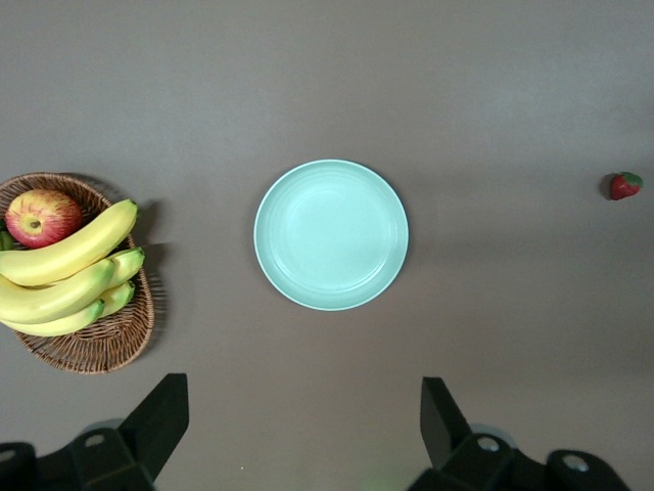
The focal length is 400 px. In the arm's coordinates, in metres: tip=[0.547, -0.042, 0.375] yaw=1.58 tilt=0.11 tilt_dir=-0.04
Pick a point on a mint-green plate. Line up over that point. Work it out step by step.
Mint-green plate: pixel (330, 224)
Going straight down, the gripper lands at: (324, 240)
Gap right in the image ≈ 0.009 m
Gap up in the image ≈ 0.021 m
Image right, in the arm's axes = (cos(yaw), sin(yaw)) = (cos(1.58), sin(1.58)) = (-0.009, 1.000)
Image up, in the arm's axes = (-sin(yaw), cos(yaw)) = (-1.000, -0.009)
Move = gap right · image right + gap up · image up = 0.009 · (-0.009, 1.000) + 0.021 · (-1.000, -0.009) = (-0.021, 0.009) m
Target = tip + move = (0.547, -0.042) + (-0.021, 0.009) = (0.526, -0.033) m
Distance to move = √((-0.021)² + 0.009²) = 0.023 m
Lined up to begin with (within 0.02 m)? 0.023 ≥ 0.02, so no
